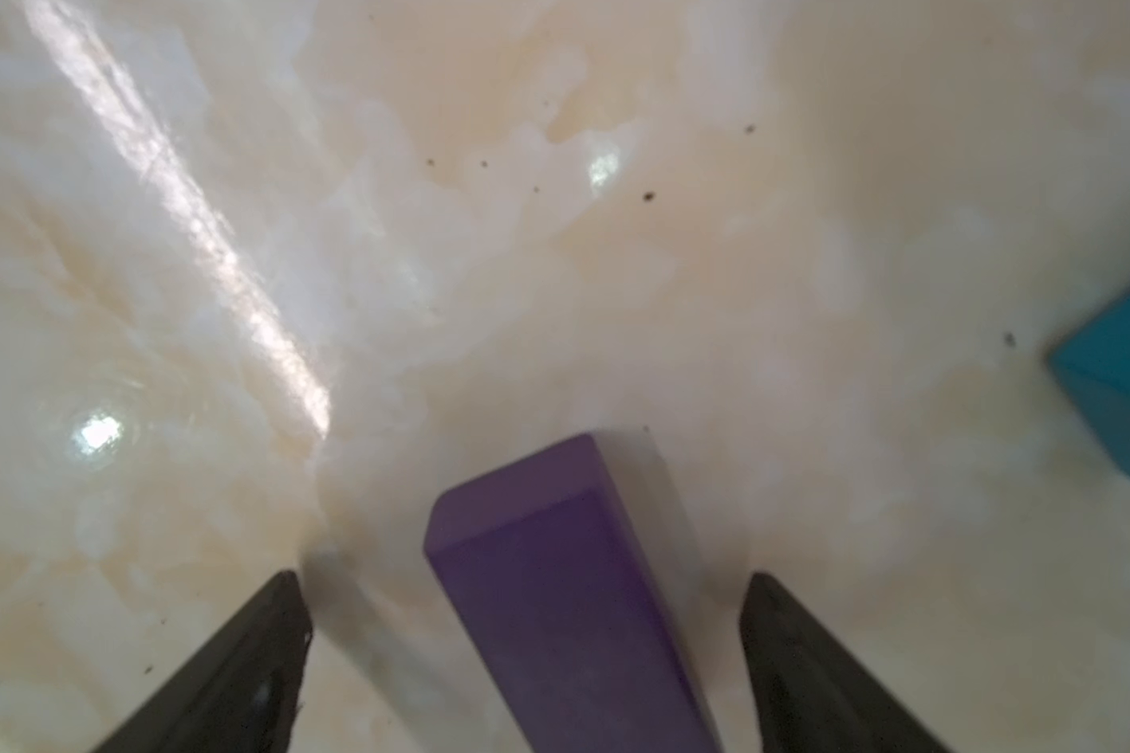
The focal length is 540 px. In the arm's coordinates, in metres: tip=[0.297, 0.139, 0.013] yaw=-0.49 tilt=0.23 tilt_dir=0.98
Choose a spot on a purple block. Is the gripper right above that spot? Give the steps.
Purple block: at (533, 554)
Where the gripper would land: (534, 617)
Error right in the image ≈ 0.000 m
Error up in the image ≈ 0.018 m
Image right, in the arm's axes = (cos(yaw), sin(yaw)) = (cos(-0.49), sin(-0.49)) = (0.882, -0.471)
Image up, in the arm's axes = (-sin(yaw), cos(yaw)) = (0.471, 0.882)
Move = error right · image right + error up · image up = 0.000 · (0.882, -0.471) + 0.018 · (0.471, 0.882) = (0.008, 0.016) m
New position = tip + move = (0.297, 0.139) + (0.008, 0.016) = (0.305, 0.155) m
Length of the move = √(0.008² + 0.016²) = 0.018 m
Lined up (within 0.02 m)? 0.018 < 0.02, so yes
